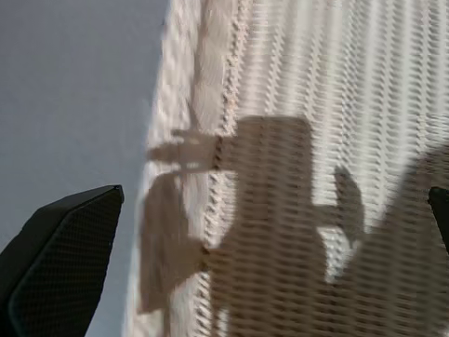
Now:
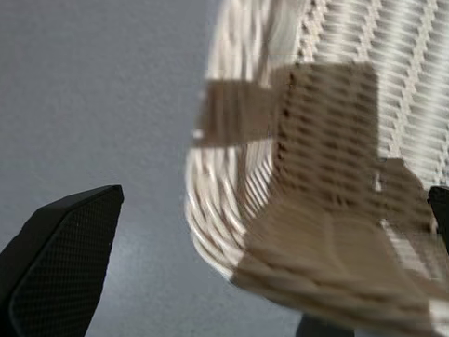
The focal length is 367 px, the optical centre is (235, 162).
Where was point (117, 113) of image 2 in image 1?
hidden
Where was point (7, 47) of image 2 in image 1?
out of view
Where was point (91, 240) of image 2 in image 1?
on the gripper
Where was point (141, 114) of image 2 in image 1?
hidden
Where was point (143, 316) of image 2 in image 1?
out of view
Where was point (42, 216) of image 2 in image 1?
on the gripper
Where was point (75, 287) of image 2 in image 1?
on the gripper
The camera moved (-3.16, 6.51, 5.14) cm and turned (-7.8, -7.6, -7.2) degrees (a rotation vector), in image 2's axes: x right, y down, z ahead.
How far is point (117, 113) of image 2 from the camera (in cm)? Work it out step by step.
Match in image 1: hidden, so can't triangulate
Depth by eye ≈ 59.2 cm
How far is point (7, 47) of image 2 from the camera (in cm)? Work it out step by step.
Match in image 1: out of view, so can't triangulate
Depth by eye ≈ 62.8 cm
